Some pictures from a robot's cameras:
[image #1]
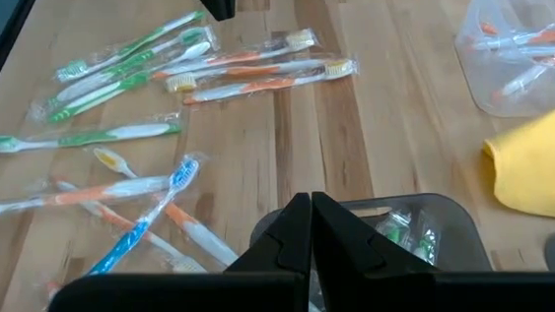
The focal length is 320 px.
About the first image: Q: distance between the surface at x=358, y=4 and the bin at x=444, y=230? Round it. 32 cm
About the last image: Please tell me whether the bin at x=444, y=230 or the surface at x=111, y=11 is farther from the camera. I'd go with the surface at x=111, y=11.
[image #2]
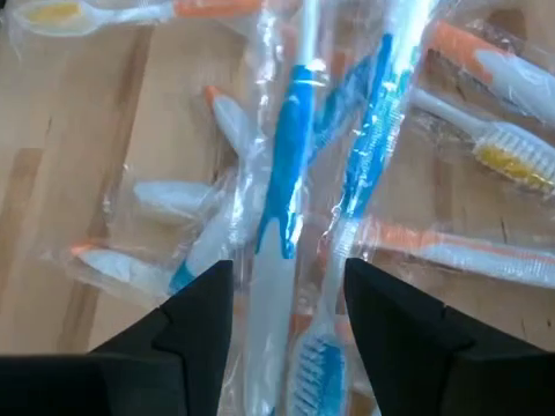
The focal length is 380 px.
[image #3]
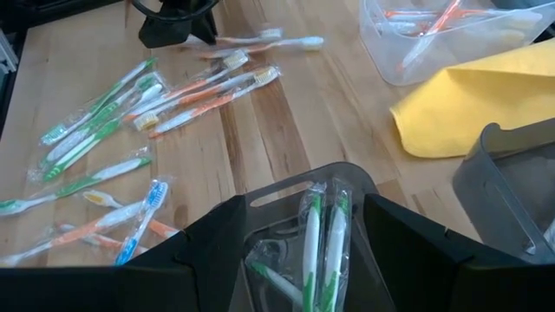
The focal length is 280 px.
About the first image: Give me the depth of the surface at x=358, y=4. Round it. Close to 41 cm.
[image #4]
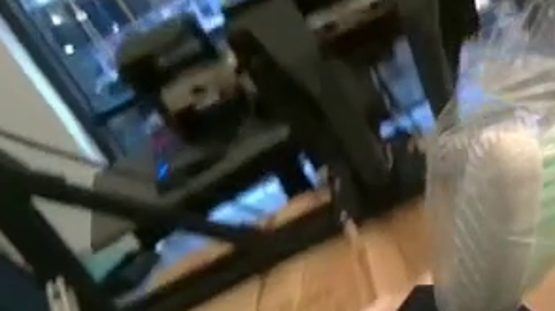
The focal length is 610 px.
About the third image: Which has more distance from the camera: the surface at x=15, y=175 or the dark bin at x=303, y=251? Looks like the surface at x=15, y=175.
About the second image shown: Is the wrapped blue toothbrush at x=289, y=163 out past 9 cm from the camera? yep
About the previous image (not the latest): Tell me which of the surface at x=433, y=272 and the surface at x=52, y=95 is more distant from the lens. The surface at x=52, y=95 is the more distant one.
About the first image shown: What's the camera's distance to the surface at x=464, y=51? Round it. I'd estimate 36 cm.
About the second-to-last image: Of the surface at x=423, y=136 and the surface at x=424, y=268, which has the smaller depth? Closer: the surface at x=424, y=268
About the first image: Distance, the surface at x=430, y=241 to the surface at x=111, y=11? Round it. 45 cm
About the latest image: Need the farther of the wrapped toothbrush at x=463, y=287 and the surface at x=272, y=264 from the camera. I think the surface at x=272, y=264.
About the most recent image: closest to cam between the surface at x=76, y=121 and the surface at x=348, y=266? That would be the surface at x=348, y=266.
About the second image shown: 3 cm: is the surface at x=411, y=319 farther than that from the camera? yep
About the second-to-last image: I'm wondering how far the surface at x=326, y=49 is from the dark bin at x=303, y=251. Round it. My estimate is 29 cm.
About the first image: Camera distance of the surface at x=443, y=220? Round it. Around 20 cm.
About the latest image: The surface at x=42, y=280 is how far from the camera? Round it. 74 cm, roughly.
